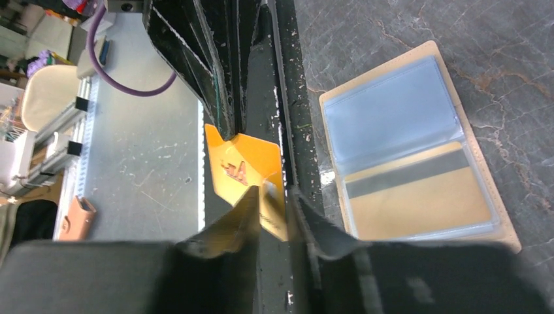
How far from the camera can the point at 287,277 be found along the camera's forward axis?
0.251 m

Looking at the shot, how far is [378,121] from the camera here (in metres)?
0.225

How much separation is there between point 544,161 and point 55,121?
0.864 metres

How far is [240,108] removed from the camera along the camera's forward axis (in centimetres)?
15.3

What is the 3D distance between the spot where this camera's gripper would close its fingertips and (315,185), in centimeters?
12.2

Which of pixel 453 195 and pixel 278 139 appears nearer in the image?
pixel 453 195

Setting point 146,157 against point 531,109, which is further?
point 146,157

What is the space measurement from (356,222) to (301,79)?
160 millimetres

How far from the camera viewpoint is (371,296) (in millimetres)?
30

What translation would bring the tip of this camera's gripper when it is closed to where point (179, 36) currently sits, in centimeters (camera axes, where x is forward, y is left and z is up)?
(0.2, 5.0, 8.3)

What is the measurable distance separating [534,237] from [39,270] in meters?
0.223

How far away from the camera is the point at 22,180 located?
0.711m

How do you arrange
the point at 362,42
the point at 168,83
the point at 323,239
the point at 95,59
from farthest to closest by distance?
the point at 168,83 > the point at 95,59 > the point at 362,42 > the point at 323,239

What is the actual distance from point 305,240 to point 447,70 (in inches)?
7.78

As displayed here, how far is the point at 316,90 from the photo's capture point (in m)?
0.278

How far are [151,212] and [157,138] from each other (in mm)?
111

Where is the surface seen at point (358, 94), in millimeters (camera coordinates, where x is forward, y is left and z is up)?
(243, -72, 55)

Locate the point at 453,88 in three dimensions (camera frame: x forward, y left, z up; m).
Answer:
(0.203, -0.129, 0.050)

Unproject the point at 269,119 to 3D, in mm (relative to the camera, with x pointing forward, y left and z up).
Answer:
(305, 7, 42)

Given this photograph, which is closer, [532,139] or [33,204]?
[532,139]

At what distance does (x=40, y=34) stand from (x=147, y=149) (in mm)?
5652

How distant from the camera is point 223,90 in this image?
14.5 centimetres

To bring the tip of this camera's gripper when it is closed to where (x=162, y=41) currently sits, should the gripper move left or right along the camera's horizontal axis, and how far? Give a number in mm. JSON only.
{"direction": "left", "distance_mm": 64}

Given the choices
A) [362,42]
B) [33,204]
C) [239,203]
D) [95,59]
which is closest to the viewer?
[239,203]

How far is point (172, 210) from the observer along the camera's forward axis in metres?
0.366

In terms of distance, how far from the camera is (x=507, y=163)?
0.178 meters

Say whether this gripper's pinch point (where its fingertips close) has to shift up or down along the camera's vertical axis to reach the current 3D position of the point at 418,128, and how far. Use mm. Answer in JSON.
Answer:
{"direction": "up", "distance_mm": 39}
